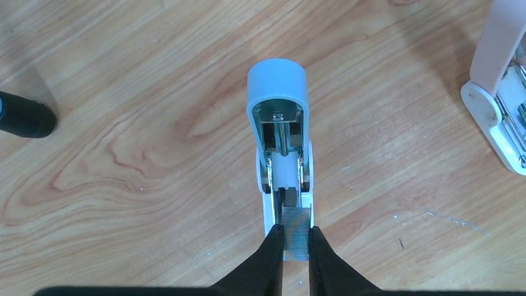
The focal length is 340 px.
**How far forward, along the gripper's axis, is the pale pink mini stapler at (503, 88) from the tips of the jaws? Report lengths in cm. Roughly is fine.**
About 6 cm.

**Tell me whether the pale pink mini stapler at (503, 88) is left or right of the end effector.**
Right for the pale pink mini stapler at (503, 88).

